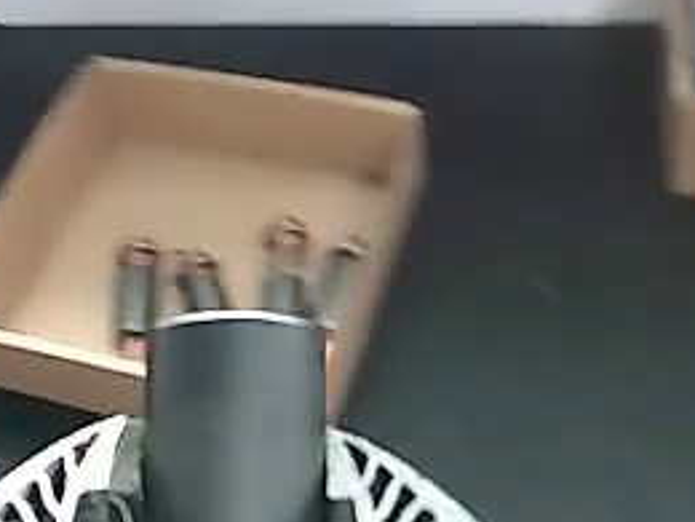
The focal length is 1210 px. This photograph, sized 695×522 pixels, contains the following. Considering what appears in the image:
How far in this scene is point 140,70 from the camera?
1.760 ft

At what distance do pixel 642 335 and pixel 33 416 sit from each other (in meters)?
0.241

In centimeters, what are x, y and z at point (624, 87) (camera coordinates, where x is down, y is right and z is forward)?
(-7.9, 12.6, 56.9)

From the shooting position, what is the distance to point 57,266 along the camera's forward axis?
0.522 metres

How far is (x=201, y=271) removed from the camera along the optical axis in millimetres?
505

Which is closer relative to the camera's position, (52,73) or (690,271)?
(690,271)

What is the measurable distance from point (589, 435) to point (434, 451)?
2.22 inches

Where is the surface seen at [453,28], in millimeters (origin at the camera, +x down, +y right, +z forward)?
(-116, 52, 610)

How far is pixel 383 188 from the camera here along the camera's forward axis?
0.537 metres

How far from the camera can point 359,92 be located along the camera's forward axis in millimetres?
588

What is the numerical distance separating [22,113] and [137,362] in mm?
217

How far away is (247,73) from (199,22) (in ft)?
0.174

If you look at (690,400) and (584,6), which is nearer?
(690,400)

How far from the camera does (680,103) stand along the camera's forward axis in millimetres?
497

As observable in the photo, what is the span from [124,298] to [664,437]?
0.213 m

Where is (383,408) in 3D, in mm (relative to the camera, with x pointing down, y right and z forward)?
(57, 14, 471)

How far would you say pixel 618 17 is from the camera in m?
0.606

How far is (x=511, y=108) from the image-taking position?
0.568m

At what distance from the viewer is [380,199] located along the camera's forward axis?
533mm

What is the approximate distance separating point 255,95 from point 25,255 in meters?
0.121
